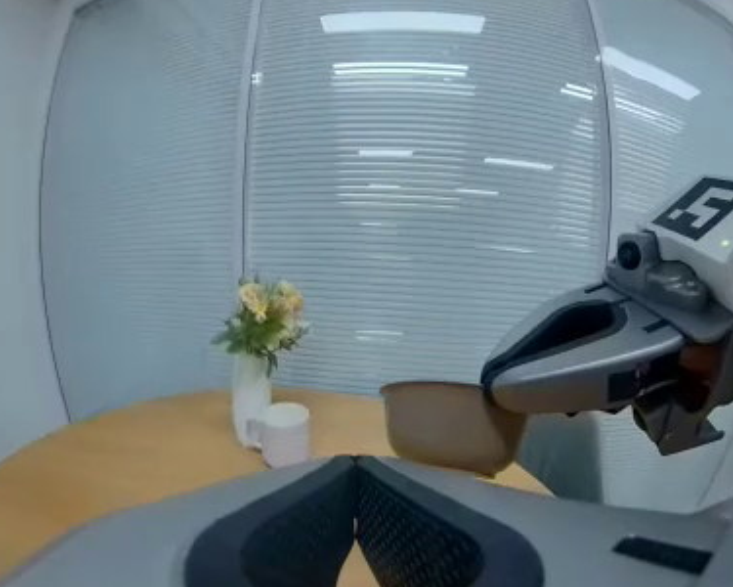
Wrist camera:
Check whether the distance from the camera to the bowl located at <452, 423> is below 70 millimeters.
nope
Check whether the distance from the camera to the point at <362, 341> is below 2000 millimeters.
yep
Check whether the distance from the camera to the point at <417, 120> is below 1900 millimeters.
yep
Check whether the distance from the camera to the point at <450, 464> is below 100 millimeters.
nope
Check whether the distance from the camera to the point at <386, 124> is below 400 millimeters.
nope
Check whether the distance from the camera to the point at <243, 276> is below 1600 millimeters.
yep
